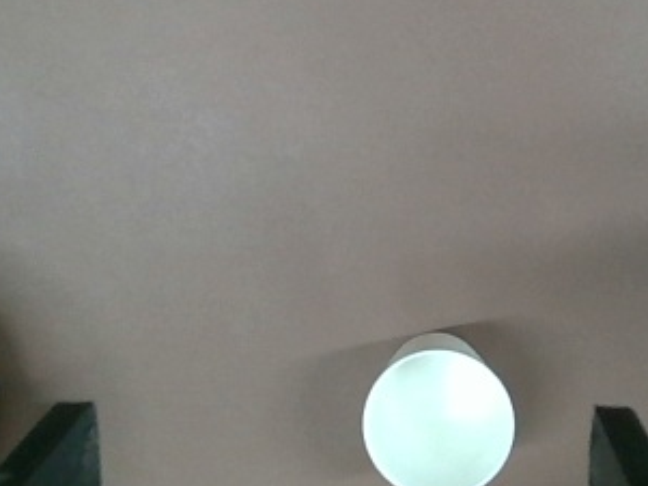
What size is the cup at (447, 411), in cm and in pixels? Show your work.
True size ≈ 7.7 cm
Endpoints: (383, 475), (490, 369)
Size in the image = sqrt((490 - 383)^2 + (475 - 369)^2) = 151 px
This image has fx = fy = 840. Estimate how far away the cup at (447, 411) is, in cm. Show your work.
Distance = focal length * true size / size in the image = 840 * 7.7 / 151 = 42.8 cm
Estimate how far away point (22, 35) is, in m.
0.51
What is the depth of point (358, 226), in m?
0.51
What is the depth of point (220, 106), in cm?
50.9
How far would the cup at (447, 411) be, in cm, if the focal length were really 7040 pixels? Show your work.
Distance = focal length * true size / size in the image = 7040 * 7.7 / 151 = 359.0 cm
